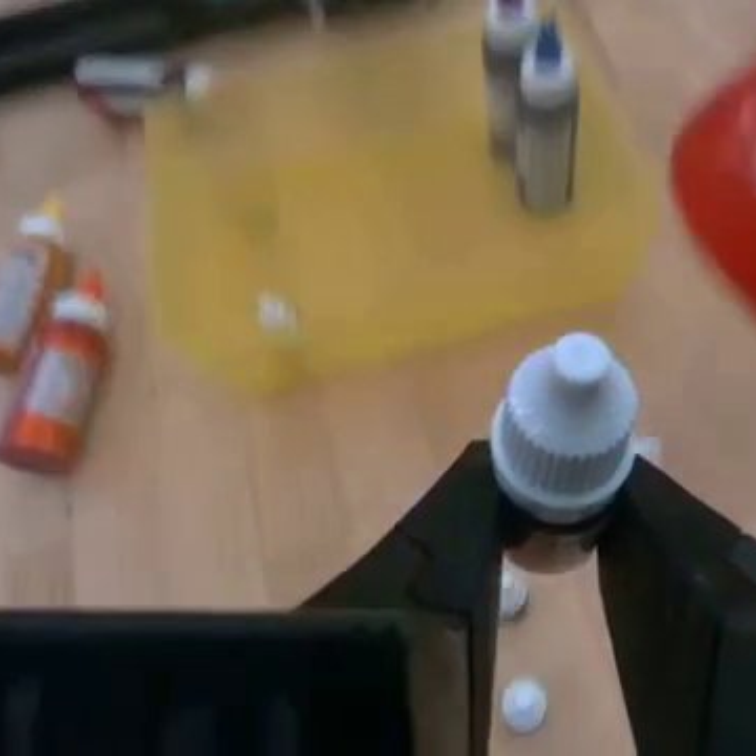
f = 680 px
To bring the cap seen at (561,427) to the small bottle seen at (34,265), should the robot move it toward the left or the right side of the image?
left
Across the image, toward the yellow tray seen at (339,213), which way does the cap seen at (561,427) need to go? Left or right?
left
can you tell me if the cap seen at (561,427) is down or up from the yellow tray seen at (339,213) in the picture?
down
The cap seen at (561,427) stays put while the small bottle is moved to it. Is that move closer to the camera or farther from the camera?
closer
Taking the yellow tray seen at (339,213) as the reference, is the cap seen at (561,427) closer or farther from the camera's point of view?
closer
